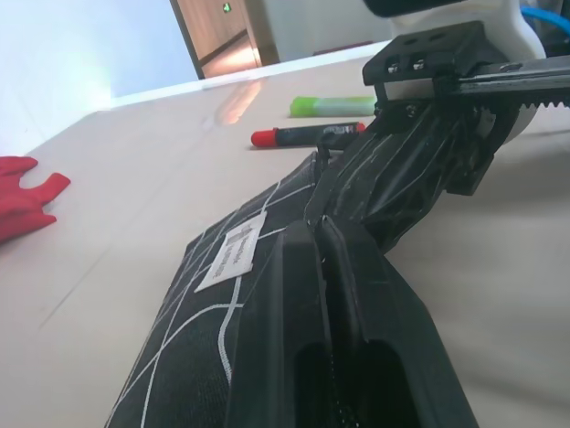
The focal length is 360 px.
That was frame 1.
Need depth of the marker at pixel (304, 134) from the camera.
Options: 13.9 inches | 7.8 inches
13.9 inches

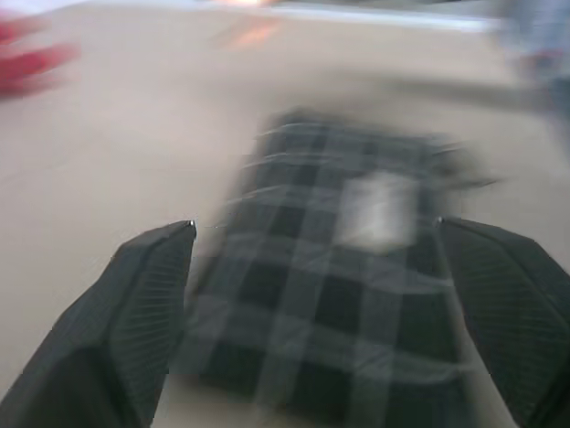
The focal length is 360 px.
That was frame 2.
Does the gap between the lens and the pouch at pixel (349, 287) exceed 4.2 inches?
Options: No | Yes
Yes

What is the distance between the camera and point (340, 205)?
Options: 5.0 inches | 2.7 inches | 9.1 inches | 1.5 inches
9.1 inches

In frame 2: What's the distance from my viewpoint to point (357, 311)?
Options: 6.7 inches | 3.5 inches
6.7 inches

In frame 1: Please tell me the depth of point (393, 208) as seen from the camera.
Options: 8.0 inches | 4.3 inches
4.3 inches

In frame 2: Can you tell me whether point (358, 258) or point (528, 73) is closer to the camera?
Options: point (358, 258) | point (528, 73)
point (358, 258)

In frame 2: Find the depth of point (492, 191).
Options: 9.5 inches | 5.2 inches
9.5 inches

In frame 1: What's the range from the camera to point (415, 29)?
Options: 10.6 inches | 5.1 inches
5.1 inches

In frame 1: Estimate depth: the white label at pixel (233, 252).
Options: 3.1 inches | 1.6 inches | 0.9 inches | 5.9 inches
5.9 inches

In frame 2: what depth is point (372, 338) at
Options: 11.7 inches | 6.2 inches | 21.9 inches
6.2 inches

